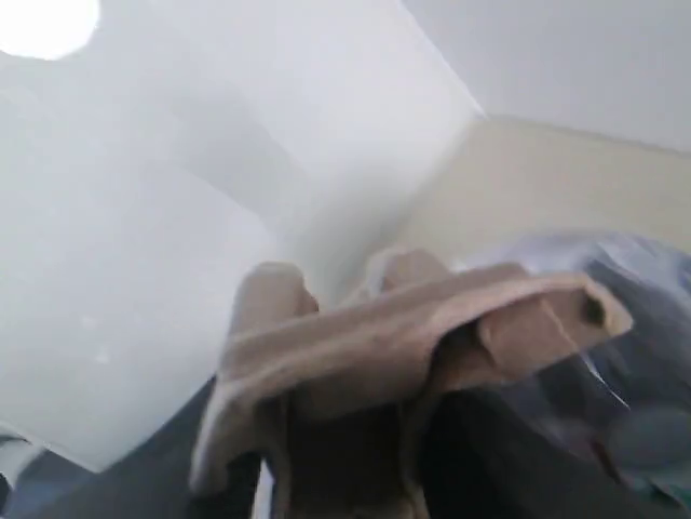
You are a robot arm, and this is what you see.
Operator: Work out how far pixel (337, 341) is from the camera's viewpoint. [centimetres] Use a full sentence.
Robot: The range from the camera to pixel (337, 341) is 8.2 centimetres.
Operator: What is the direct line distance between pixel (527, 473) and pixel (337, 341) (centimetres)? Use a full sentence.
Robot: The distance of pixel (527, 473) from pixel (337, 341) is about 3.1 centimetres.
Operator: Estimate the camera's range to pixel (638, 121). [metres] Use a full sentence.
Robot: Pixel (638, 121) lies at roughly 0.541 metres from the camera.
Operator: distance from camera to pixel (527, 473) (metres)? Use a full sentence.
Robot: The estimated depth of pixel (527, 473) from the camera is 0.071 metres.
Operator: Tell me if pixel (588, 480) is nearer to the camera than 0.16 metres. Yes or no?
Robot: Yes
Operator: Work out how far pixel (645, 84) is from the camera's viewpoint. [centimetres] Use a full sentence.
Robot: In this image, the depth of pixel (645, 84) is roughly 49.2 centimetres.
